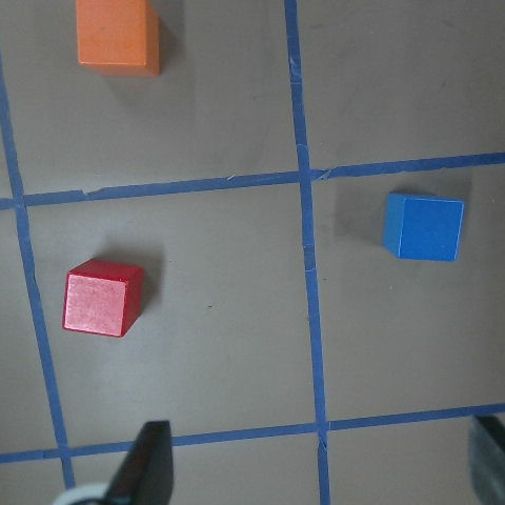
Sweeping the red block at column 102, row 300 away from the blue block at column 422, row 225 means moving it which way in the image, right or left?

left

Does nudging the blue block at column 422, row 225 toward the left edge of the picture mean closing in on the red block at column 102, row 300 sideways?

yes

